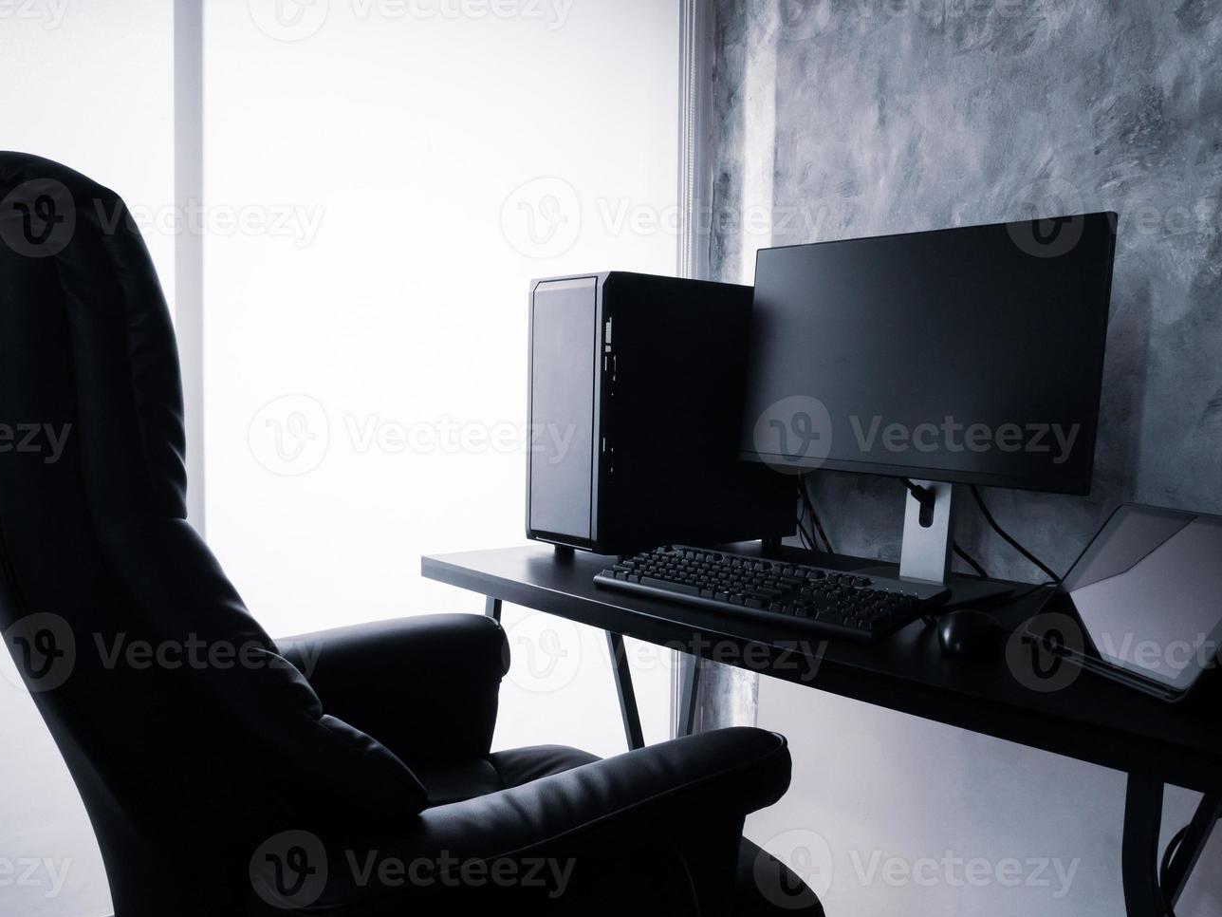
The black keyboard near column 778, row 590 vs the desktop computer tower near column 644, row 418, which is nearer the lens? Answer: black keyboard
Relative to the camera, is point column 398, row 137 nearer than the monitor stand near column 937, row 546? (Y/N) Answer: N.
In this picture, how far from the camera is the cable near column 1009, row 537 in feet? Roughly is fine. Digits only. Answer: 5
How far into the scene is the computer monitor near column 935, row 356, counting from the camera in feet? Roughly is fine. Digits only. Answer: 5
